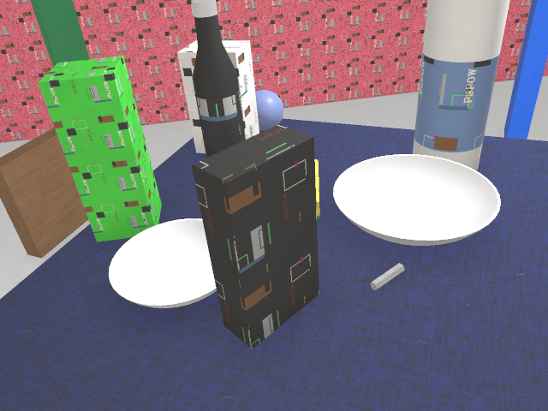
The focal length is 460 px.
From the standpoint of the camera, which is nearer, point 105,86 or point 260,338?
point 260,338

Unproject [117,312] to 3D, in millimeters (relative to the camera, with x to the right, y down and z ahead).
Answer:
(-154, 106, 452)

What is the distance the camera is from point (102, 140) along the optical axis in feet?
1.59

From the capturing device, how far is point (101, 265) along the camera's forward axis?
516 millimetres

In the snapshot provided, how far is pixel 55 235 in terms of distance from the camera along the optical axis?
210.9cm

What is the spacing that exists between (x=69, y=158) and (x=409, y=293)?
1.239 ft

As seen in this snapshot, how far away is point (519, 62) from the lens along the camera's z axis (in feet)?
8.21

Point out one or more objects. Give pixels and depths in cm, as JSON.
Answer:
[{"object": "bowl", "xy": [164, 265], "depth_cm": 50.0}, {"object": "ball", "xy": [268, 109], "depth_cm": 74.0}, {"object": "box", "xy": [104, 145], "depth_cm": 48.6}]

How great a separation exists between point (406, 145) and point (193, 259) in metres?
0.38

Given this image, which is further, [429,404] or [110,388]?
[110,388]

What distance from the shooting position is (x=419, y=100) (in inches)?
23.27

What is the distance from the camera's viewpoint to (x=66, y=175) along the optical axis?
211.8cm

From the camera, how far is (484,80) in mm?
539

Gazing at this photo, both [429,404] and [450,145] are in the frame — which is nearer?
[429,404]

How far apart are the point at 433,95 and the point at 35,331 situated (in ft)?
1.68

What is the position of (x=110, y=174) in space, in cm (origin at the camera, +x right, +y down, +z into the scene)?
(-18.1, -3.4, 50.5)

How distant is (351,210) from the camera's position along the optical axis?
21.22 inches

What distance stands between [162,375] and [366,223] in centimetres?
27.4
